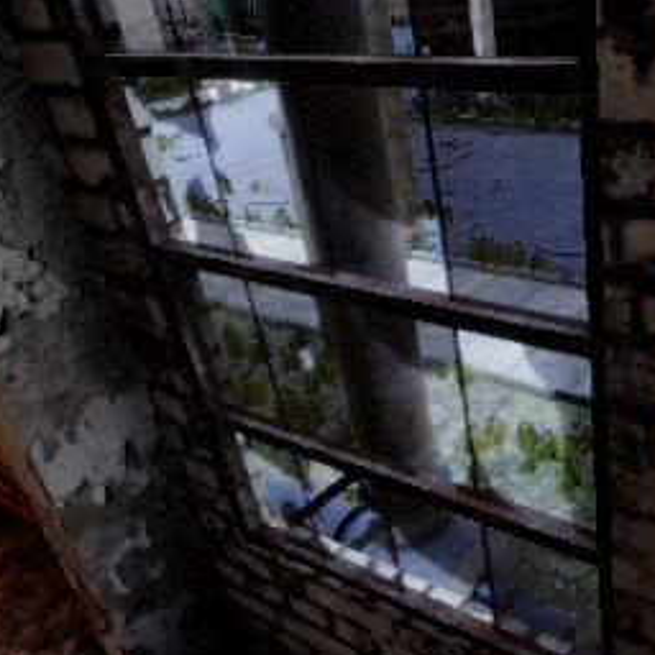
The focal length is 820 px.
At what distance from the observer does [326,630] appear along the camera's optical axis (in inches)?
218

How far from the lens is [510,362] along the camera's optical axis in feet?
36.0

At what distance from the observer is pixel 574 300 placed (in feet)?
40.5

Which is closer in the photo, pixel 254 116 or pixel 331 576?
pixel 331 576

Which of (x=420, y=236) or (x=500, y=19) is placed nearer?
(x=420, y=236)

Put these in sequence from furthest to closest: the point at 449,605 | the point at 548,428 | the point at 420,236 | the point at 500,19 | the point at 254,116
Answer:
1. the point at 254,116
2. the point at 500,19
3. the point at 420,236
4. the point at 548,428
5. the point at 449,605

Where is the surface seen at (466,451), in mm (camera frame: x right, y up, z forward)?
(1620, -1439, 9215)

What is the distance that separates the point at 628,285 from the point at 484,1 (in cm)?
2306

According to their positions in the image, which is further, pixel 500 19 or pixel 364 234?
pixel 500 19

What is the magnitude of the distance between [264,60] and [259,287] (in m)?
11.6

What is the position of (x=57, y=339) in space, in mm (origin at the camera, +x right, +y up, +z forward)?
(-1492, -108, 5267)

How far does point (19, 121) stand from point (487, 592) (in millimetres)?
4314

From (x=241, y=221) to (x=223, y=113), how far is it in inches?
520

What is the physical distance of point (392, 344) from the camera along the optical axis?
18.3 ft

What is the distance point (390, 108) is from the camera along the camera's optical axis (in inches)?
586

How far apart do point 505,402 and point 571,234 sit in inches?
237

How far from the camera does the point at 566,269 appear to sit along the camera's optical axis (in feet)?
44.1

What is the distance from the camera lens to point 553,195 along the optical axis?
1707cm

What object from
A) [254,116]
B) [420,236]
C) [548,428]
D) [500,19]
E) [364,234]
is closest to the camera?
[364,234]

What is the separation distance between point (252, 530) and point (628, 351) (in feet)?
11.6

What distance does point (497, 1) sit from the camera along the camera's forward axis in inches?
1033

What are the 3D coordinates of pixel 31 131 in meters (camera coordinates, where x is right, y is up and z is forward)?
(-1.49, 1.00, 5.01)

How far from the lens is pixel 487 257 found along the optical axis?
46.7 ft
